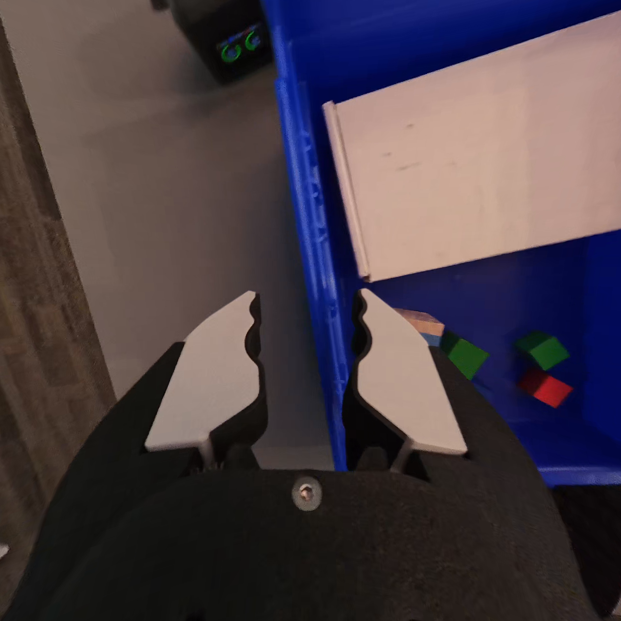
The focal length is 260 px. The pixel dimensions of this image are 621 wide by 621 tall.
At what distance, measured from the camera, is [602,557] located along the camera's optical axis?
8.86 inches

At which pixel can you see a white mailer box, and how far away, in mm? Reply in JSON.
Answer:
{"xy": [470, 174], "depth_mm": 148}

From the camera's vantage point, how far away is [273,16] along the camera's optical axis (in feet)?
0.37

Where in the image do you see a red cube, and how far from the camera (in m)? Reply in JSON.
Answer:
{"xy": [544, 388], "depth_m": 0.199}

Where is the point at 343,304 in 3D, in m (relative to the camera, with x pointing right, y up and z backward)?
(0.028, 0.005, -0.223)

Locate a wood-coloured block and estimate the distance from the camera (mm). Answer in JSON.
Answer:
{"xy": [425, 324], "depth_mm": 182}

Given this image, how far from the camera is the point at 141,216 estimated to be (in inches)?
9.16

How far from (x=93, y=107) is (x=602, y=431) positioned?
0.48 m

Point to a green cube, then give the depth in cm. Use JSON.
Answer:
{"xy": [465, 356], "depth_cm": 19.7}

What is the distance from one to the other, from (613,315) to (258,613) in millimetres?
267

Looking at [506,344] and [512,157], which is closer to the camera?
[512,157]

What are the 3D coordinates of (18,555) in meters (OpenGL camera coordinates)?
(-1.645, -1.378, -1.467)

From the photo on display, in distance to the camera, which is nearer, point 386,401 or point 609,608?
point 386,401

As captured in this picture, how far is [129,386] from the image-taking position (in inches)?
10.74

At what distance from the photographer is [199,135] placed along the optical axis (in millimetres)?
213

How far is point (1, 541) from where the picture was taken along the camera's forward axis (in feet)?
4.79

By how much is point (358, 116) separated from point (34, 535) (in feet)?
7.84

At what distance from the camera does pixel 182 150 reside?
0.713ft

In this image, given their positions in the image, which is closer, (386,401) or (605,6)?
(386,401)

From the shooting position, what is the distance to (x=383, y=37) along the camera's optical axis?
0.13m

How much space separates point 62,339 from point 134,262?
1.30 metres
